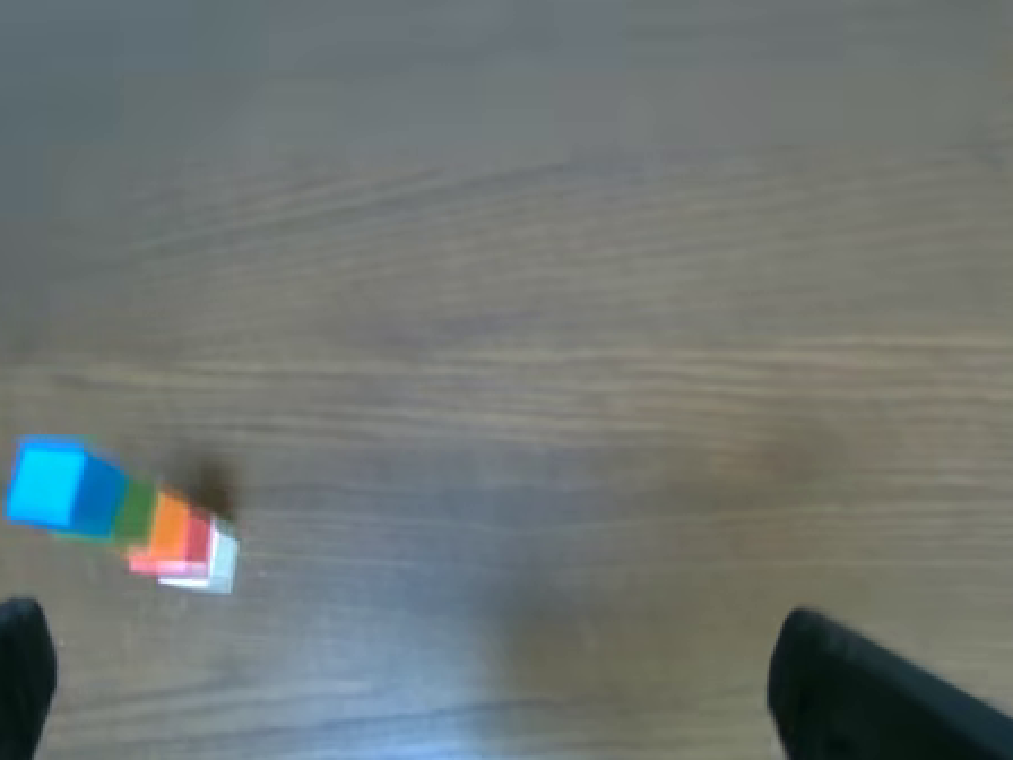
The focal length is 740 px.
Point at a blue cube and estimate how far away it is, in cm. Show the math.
Location: (71, 487)
Opposite edges: (14, 474), (122, 498)
Size in pixels = √((122 − 14)² + (498 − 474)²) = 111 px
Physical size ≈ 3.8 cm
Distance from the camera = focal length × physical size / size in pixels = 740 × 3.8 / 111 = 25.3 cm
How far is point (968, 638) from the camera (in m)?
0.297
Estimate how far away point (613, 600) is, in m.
0.329
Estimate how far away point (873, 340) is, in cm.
35.0
